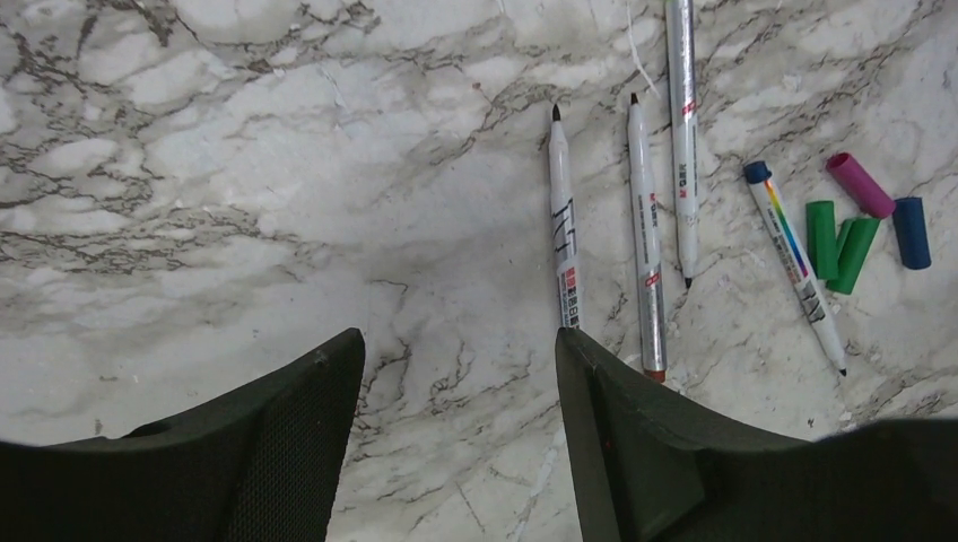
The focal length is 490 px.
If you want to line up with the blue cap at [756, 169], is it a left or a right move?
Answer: right
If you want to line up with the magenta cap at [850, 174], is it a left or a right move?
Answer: right
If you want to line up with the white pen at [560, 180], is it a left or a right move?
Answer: right
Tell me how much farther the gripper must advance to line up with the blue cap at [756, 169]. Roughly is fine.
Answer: 4 inches
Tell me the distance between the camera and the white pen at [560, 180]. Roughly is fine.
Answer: 8 inches
